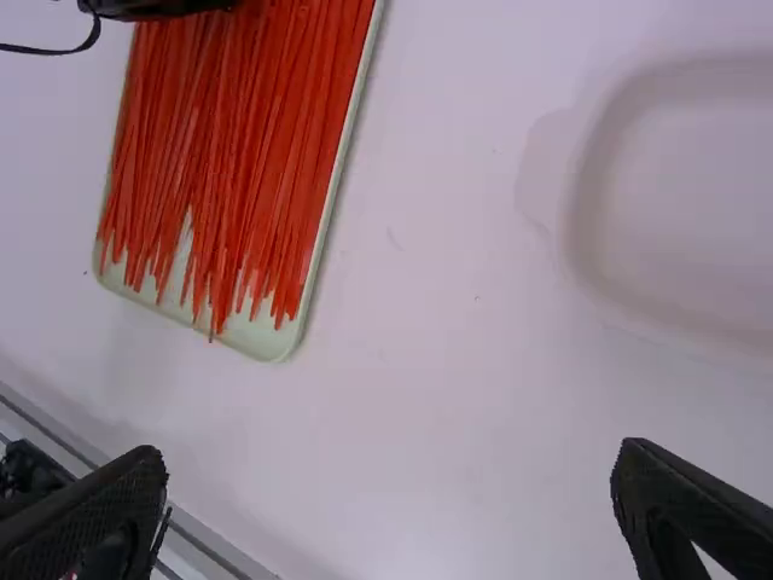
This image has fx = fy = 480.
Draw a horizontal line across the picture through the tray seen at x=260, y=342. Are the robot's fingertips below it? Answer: Yes.
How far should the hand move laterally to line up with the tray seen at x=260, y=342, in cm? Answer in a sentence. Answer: To line the gripper up with the tray seen at x=260, y=342, it needs to move 10.6 cm to the left.
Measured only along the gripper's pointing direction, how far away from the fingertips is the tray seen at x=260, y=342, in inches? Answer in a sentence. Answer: Counting only the direction the gripper points, the tray seen at x=260, y=342 is ahead of the jaw tips by 10.3 in.
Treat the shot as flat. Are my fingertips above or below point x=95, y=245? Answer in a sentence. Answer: In the shot, the fingertips are below point x=95, y=245.
